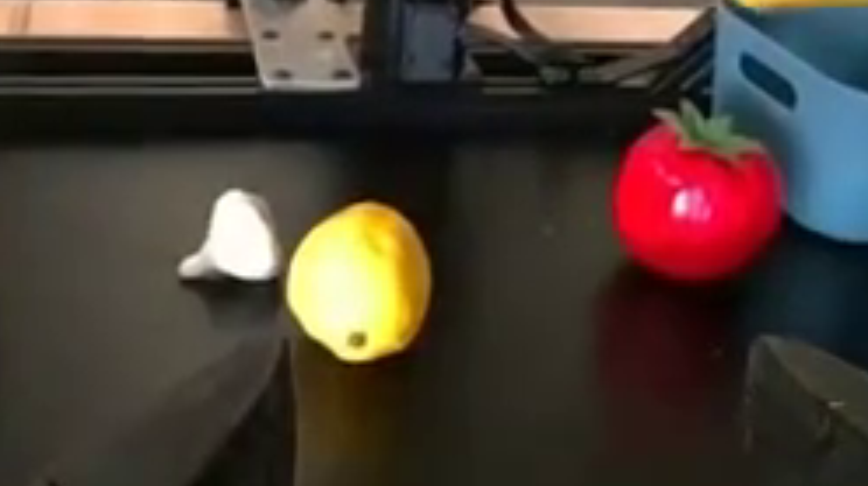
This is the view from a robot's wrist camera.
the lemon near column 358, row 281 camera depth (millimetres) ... 397
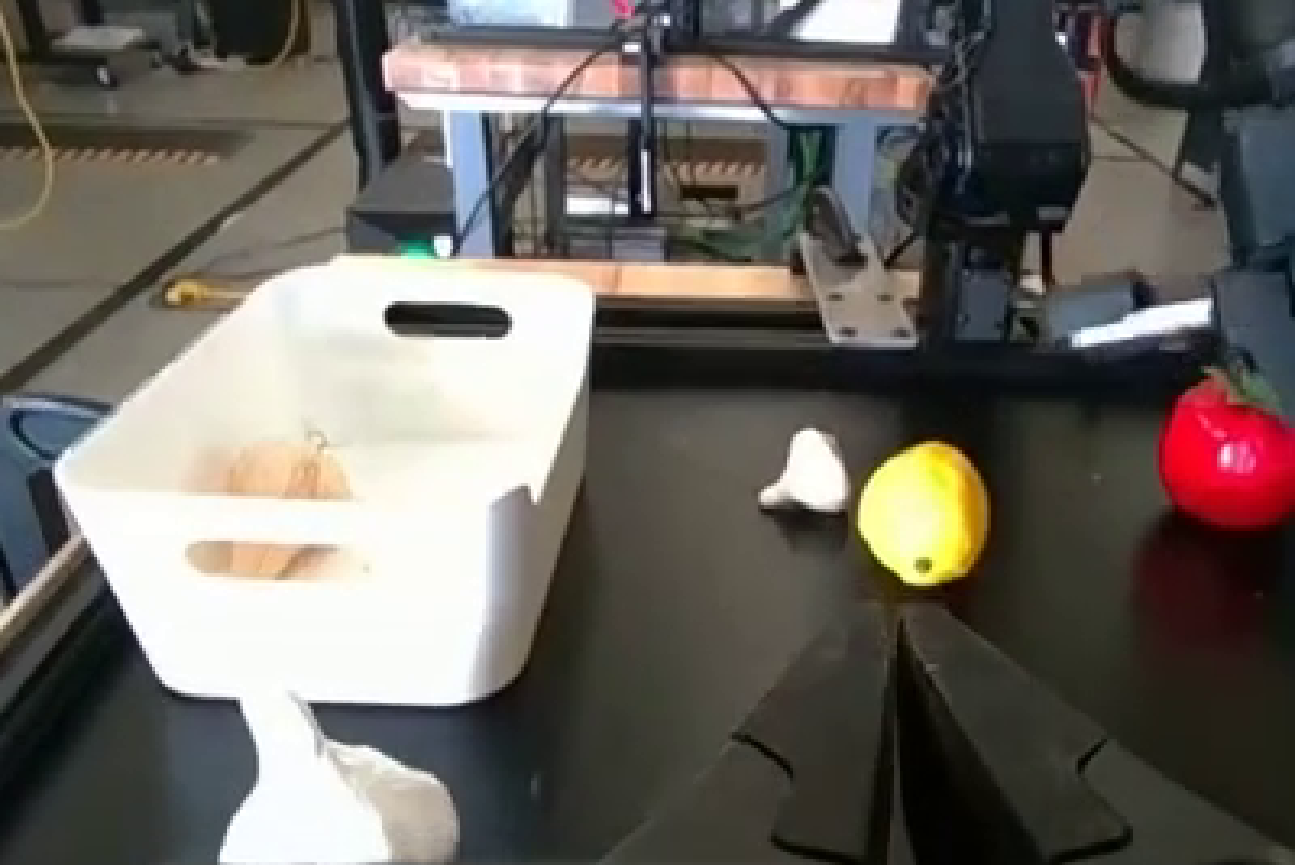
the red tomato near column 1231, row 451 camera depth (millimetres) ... 442
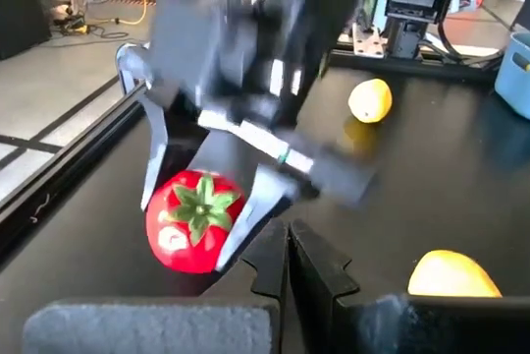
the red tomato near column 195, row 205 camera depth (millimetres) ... 209
